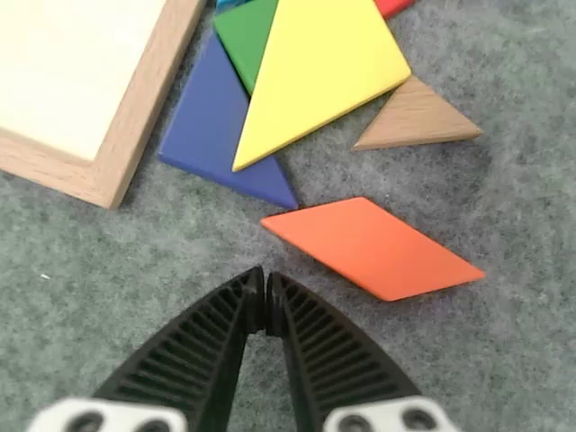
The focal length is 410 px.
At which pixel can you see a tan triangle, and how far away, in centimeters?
[414, 118], 13.9 centimeters

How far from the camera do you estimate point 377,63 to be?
13.3cm

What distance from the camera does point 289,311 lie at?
0.348 feet

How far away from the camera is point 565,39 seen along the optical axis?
14.9 centimetres

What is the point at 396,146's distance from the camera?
141 millimetres

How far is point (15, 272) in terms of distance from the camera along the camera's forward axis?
124 mm

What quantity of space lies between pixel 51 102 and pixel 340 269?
0.10 meters

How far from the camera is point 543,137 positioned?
14.6cm

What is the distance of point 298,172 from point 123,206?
5.8 centimetres

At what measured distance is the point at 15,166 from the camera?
121mm

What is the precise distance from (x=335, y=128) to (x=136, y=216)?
72 millimetres

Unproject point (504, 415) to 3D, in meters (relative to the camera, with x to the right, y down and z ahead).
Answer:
(0.074, 0.068, 0.137)

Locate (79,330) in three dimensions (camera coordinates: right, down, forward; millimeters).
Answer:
(-62, 37, 126)

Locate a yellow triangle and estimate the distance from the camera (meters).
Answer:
(315, 63), 0.131 meters

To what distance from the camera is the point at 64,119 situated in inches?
5.04

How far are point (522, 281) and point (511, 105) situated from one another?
6.2 centimetres

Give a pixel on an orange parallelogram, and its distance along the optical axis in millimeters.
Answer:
(373,247), 130 millimeters
